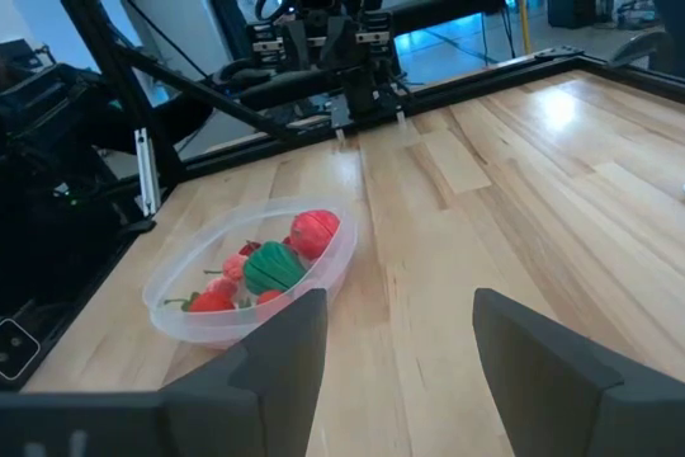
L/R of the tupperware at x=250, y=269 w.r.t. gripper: Left
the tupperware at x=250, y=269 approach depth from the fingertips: 8 in
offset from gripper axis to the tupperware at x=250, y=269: Left 4 in / down 4 in
